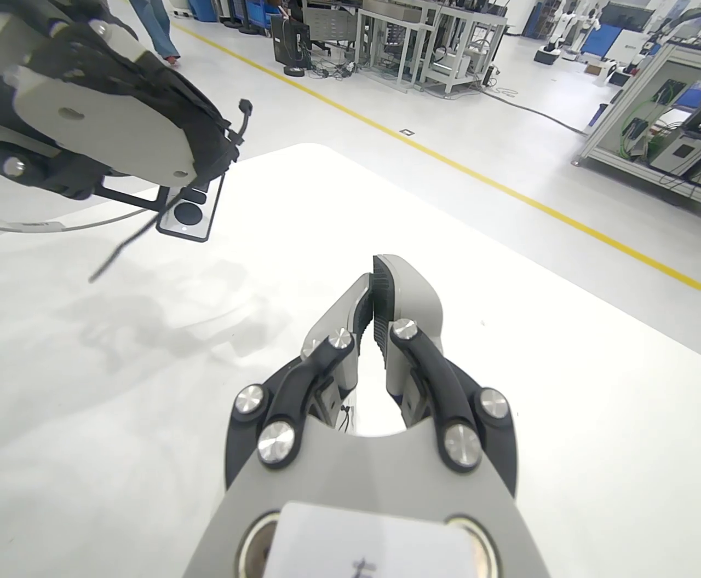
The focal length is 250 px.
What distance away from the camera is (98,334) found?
9.72 inches

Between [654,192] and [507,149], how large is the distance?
4.373ft

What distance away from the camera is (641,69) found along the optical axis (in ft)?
6.592

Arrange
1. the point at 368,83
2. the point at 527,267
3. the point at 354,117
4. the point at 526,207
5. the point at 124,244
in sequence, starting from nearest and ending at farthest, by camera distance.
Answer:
the point at 124,244 < the point at 527,267 < the point at 526,207 < the point at 354,117 < the point at 368,83

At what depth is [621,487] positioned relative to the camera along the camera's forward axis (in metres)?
0.229

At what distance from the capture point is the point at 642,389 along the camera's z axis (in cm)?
29.5

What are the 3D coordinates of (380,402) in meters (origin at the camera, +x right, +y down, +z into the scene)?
(0.009, 0.134, 0.247)

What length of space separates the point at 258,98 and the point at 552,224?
2.838 m

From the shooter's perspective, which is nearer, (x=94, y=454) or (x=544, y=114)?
(x=94, y=454)

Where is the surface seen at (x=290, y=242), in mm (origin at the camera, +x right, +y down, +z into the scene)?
(-123, -43, 369)

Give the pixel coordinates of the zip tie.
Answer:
[244, 105]

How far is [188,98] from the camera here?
0.092 meters

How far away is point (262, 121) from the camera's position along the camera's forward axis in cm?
209.3

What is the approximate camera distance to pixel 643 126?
2.110 metres

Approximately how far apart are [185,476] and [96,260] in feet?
0.919

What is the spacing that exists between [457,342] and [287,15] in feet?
13.920

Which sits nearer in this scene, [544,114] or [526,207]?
[526,207]

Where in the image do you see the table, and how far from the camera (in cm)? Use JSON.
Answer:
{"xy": [493, 328], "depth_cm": 32.4}

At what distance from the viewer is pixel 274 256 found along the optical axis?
13.55 inches
